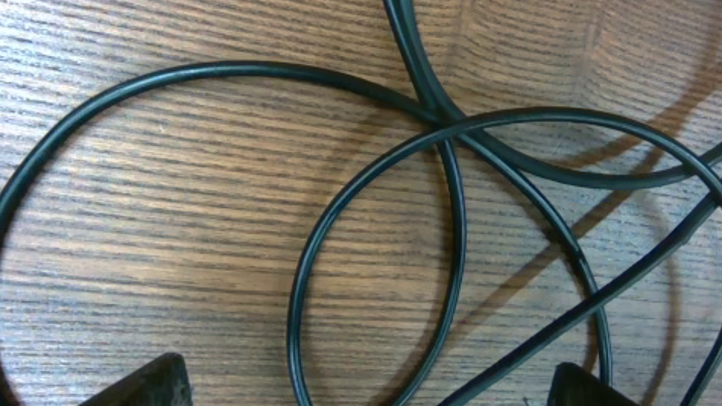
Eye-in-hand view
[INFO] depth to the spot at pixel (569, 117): 123 mm
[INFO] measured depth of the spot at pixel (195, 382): 125 mm
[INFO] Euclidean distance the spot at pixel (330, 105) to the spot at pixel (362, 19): 22 mm
